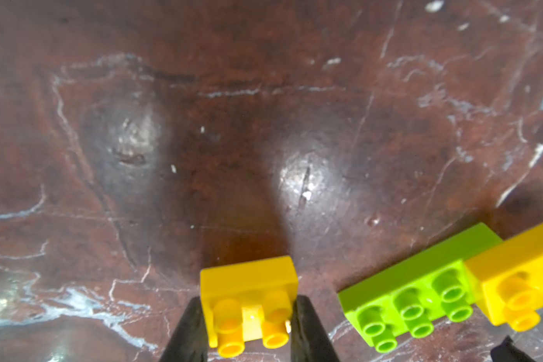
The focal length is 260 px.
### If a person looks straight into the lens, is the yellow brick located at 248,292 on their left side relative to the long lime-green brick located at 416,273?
no

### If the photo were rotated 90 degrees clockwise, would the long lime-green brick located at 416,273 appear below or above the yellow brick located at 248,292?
below

